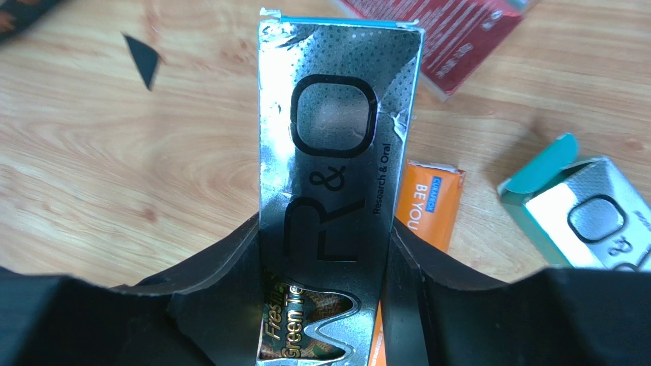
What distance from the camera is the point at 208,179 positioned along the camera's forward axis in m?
0.28

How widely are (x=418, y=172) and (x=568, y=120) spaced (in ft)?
0.34

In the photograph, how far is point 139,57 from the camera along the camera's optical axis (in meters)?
0.29

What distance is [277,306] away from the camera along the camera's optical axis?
124 mm

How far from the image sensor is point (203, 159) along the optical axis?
0.28 m

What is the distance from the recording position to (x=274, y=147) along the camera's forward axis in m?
0.10

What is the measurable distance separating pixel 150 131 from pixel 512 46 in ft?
0.97

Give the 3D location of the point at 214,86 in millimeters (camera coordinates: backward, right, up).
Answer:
(-273, -89, 80)

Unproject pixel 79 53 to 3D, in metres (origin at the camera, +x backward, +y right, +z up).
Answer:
(-0.307, -0.229, 0.122)

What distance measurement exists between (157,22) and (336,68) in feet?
0.86

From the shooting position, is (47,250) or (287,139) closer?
(287,139)

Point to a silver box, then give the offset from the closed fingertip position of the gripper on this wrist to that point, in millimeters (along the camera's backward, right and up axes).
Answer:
[336,152], offset (50, 5, 26)

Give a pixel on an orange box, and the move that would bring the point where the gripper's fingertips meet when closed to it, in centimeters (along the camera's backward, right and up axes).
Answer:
[428,206], offset (-5.2, 6.7, 0.2)

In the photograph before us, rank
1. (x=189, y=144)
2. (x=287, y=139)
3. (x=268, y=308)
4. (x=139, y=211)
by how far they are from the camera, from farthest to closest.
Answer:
1. (x=139, y=211)
2. (x=189, y=144)
3. (x=268, y=308)
4. (x=287, y=139)

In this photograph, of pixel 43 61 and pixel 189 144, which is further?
pixel 43 61

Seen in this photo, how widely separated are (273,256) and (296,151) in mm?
39

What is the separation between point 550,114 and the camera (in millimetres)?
210

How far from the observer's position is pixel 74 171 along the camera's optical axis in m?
0.33

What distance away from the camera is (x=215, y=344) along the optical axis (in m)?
0.07
